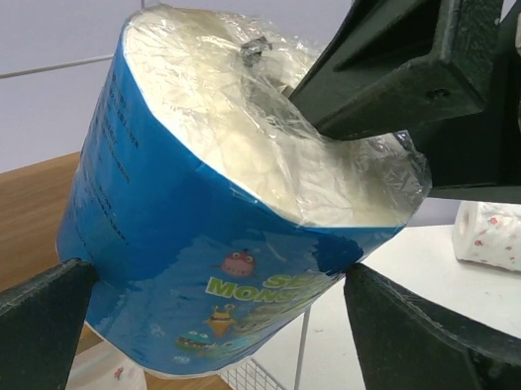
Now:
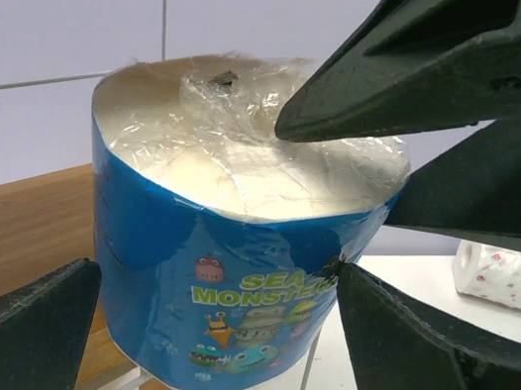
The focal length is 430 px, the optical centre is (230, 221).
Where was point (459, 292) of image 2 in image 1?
[458, 259]
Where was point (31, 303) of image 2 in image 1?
on the gripper
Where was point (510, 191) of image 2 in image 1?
[460, 124]
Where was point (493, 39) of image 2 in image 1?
moved
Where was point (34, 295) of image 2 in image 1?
on the gripper
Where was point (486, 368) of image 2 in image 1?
on the gripper
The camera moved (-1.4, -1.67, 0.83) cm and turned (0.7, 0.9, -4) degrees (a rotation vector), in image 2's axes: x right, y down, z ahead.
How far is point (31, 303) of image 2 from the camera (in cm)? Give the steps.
Same point in image 1: it moves with the camera, so can't triangulate
Estimated depth ~ 10.1 cm
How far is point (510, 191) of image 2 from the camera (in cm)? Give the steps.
Same point in image 1: (460, 124)
Lens distortion: small
Without the rotation = (460, 124) rotated by (-0.7, -0.9, 4) degrees = (457, 146)
Disparity in x = 457 - 510 = -53 px
Pixels from centre = 457 - 230 = 227 px
Depth = (focal length * move right - pixels from centre * move ahead) / disparity = (430 * (-1.4) - 227 * 0.83) / (-53) = (-602 - 188.41) / (-53) = -790.41 / (-53) = 14.9 cm
